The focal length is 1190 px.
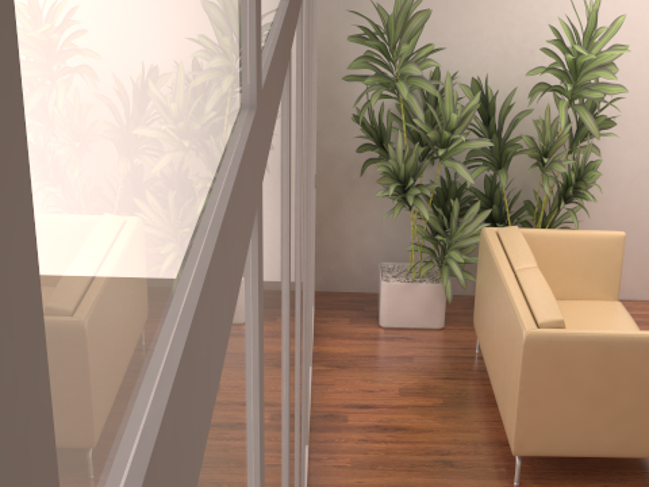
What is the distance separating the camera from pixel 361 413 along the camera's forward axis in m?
6.48

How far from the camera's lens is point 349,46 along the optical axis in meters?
7.96

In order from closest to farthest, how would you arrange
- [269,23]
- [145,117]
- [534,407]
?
[145,117]
[269,23]
[534,407]

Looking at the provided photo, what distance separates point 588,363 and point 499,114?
2.52 metres

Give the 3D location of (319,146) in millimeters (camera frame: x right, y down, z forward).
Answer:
(-25, -623, 8140)

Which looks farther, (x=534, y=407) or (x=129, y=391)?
(x=534, y=407)

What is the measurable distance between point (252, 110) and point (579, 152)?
6.61 metres

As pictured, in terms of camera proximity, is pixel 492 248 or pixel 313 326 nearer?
pixel 492 248

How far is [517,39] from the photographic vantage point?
793cm

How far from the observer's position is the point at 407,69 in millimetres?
7158

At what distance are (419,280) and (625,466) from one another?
2273 millimetres

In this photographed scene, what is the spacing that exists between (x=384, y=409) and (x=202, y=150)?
19.2ft

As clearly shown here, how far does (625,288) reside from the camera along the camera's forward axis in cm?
840

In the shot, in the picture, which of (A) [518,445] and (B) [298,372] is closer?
(B) [298,372]

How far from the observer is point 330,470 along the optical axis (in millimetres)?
5821

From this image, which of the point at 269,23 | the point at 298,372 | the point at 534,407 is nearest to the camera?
the point at 269,23

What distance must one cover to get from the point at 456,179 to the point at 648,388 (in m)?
2.94

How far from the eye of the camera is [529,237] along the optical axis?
7.10m

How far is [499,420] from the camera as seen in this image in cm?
643

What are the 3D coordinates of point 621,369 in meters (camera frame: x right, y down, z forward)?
(1.39, 0.58, 5.51)

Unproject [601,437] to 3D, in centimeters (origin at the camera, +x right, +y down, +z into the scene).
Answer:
(133, 92, 561)

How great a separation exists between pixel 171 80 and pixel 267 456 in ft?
3.63

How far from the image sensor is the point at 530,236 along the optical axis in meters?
7.10
